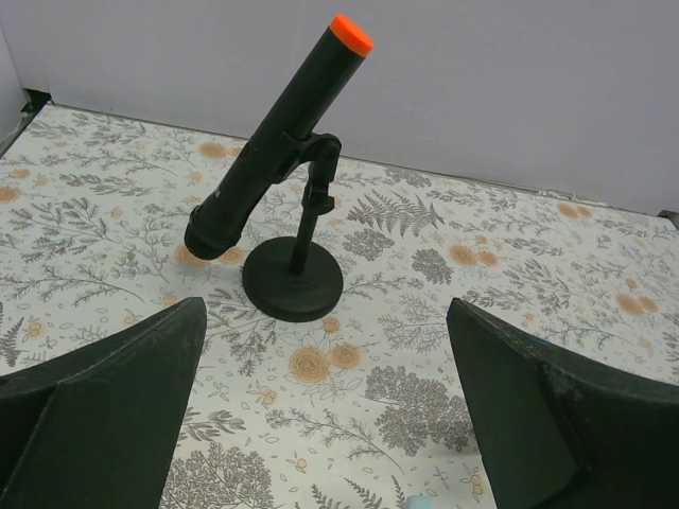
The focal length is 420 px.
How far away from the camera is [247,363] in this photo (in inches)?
15.75

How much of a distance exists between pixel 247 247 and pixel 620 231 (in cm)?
65.7

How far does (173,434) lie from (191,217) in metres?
0.280

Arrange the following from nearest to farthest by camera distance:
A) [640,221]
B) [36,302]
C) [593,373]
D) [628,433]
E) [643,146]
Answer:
1. [628,433]
2. [593,373]
3. [36,302]
4. [643,146]
5. [640,221]

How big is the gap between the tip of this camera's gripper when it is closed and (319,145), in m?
0.224

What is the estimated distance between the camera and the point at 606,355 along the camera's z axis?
52.3 centimetres

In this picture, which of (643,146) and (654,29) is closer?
(654,29)

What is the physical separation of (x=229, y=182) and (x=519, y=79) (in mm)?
498

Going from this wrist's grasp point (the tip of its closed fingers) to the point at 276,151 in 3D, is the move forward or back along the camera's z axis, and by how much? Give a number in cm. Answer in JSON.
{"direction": "forward", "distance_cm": 17.5}

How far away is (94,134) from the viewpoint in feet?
1.852

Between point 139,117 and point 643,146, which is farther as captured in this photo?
point 643,146

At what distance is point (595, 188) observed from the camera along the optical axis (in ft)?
2.558

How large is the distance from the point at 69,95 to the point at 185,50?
19.4cm

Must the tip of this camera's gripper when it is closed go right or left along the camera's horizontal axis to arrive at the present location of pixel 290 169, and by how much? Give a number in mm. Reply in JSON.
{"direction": "left", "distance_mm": 32}

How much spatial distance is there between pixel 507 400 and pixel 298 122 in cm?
25.9

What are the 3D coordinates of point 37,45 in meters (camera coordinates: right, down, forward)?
(-0.394, -0.287, 0.553)

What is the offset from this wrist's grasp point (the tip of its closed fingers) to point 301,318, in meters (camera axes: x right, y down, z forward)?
(-0.030, 0.046, 0.293)

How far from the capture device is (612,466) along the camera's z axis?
0.064m

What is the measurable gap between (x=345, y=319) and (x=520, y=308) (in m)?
0.245

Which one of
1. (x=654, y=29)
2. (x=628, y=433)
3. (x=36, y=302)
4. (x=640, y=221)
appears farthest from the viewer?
(x=640, y=221)

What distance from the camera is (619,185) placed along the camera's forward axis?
77.6 cm

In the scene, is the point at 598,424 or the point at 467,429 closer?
the point at 598,424

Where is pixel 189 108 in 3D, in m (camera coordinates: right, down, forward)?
(-0.214, -0.226, 0.625)

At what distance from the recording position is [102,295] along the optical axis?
0.410 meters

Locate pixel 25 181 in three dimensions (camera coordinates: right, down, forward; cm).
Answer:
(-35.7, -9.0, 48.1)

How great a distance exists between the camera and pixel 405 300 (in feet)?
1.646

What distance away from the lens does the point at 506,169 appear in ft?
2.415
